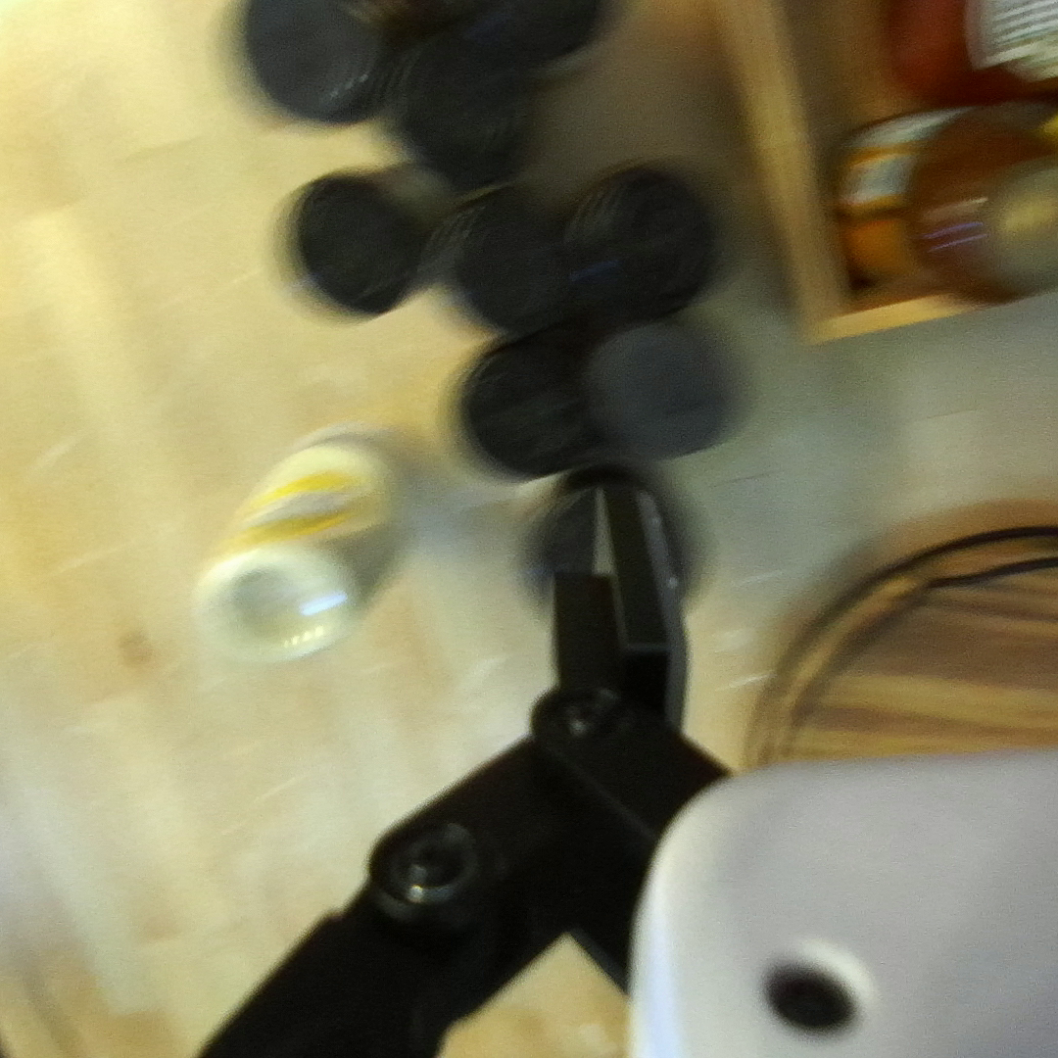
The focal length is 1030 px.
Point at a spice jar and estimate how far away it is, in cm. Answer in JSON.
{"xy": [979, 211], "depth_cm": 28.4}
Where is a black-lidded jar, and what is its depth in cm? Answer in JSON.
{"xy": [639, 229], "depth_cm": 30.4}
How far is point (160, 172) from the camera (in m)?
0.41
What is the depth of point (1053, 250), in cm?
27.5
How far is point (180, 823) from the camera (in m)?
0.51
